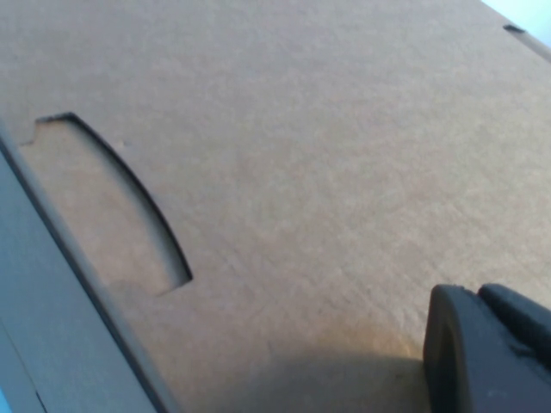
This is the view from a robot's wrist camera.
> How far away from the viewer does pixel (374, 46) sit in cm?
21.2 centimetres
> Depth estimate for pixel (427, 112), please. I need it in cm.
18.7 centimetres
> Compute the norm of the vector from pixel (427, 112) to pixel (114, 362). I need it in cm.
13.7 centimetres
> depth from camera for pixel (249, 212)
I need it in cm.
13.6 centimetres
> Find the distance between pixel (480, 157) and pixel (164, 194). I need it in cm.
10.7 centimetres
